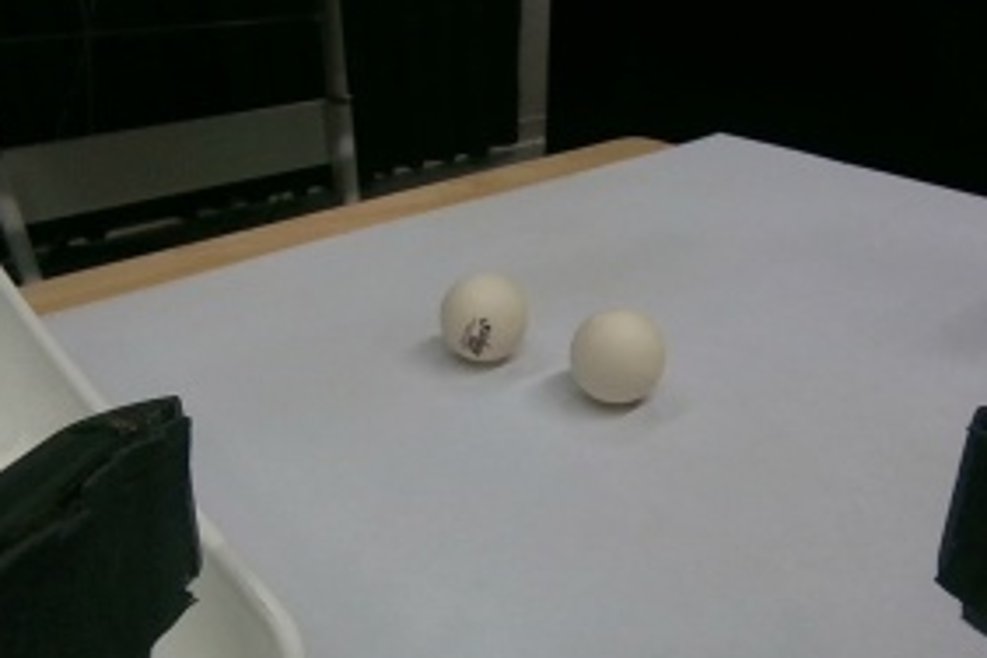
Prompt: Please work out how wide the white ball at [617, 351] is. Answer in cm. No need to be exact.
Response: 4 centimetres

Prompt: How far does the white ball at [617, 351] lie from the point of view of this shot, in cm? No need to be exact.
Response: 31 centimetres

